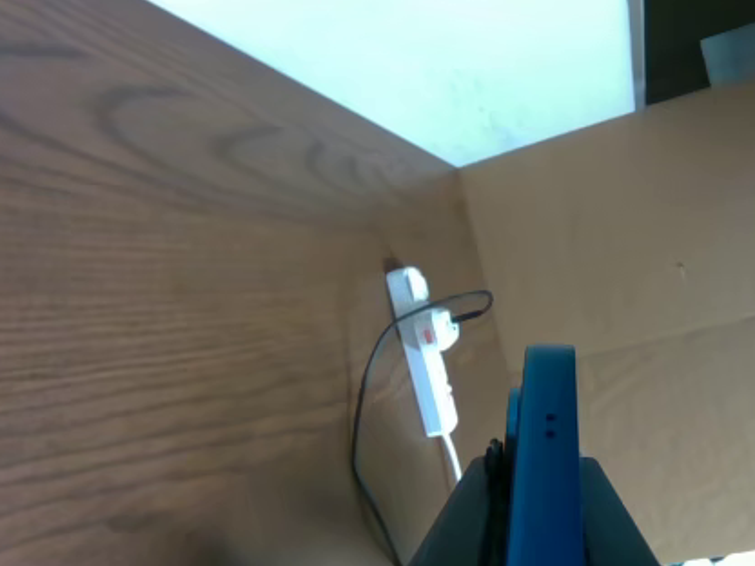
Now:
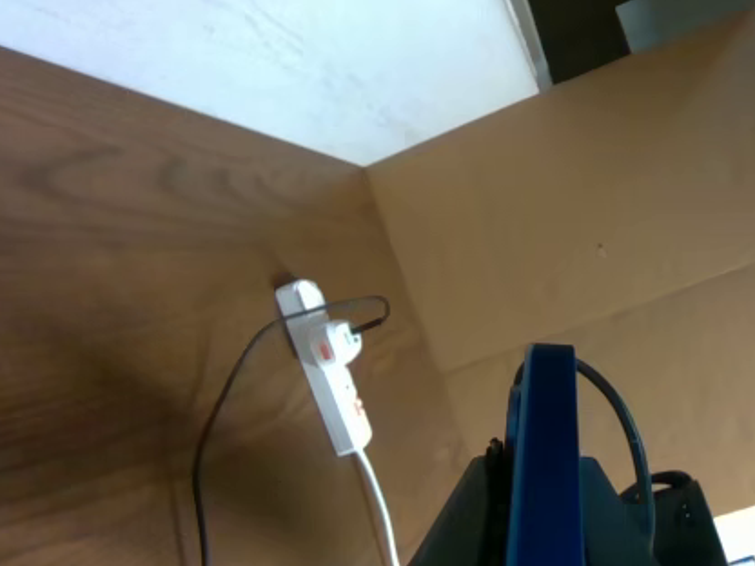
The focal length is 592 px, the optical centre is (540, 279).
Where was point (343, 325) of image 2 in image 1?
[445, 313]
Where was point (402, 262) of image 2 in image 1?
[485, 261]
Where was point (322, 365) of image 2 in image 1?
[423, 349]
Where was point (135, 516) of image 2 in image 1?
[278, 460]
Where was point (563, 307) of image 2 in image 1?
[638, 321]
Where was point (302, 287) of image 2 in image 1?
[410, 273]
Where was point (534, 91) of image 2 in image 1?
[630, 109]
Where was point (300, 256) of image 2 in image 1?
[405, 244]
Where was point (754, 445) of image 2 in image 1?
out of view
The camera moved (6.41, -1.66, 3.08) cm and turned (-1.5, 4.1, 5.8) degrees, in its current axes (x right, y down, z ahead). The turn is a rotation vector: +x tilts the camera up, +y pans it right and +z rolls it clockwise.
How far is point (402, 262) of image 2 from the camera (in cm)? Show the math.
Same point in image 1: (485, 261)
Lens distortion: small
Corrected for the turn = (485, 261) rotated by (1.5, -4.1, -5.8) degrees = (440, 253)
Shift in x = 440 - 402 = 38 px
Pixels from centre = 440 - 540 = -100 px
Depth = (focal length × move right - pixels from centre × move ahead) / shift = (592 × 6.41 - (-100) × 3.08) / 38 = (3794.72 - (-308)) / 38 = 4102.72 / 38 = 108.0 cm
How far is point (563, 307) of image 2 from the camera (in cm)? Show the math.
Same point in image 1: (638, 321)
Lens distortion: small
Corrected for the turn = (638, 321) rotated by (1.5, -4.1, -5.8) degrees = (598, 297)
Shift in x = 598 - 563 = 35 px
Pixels from centre = 598 - 540 = 58 px
Depth = (focal length × move right - pixels from centre × move ahead) / shift = (592 × 6.41 - 58 × 3.08) / 35 = (3794.72 - 178.64) / 35 = 3616.08 / 35 = 103.3 cm
